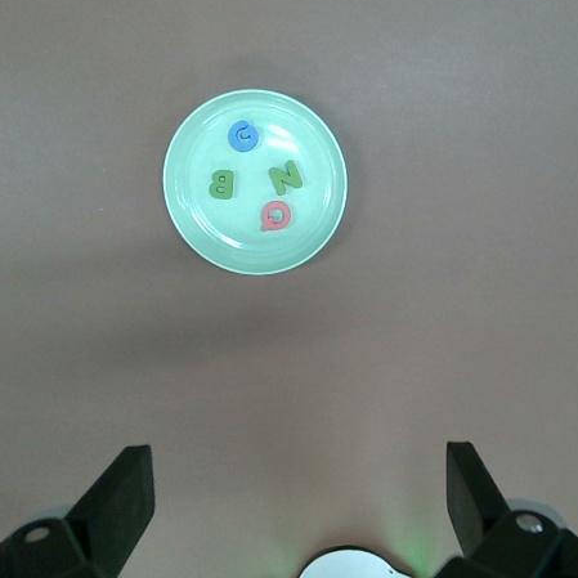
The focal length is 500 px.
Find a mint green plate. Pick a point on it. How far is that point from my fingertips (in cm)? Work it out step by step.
Where the fingertips would meet: pixel (299, 452), depth: about 16.4 cm
Mint green plate: pixel (254, 166), depth: about 55.5 cm
Ahead = object depth - fingertip depth = 55.5 - 16.4 = 39.1 cm
Right of the fingertips: about -7.6 cm
Down from the fingertips: about -17.6 cm
Distance = sqrt(ahead^2 + right^2 + down^2) = sqrt(39.1^2 + (-7.6)^2 + (-17.6)^2) = 43.5 cm
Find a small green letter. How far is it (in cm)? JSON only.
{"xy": [282, 178], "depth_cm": 55.6}
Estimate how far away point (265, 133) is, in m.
0.546
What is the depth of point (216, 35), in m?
0.524
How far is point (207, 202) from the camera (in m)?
0.561
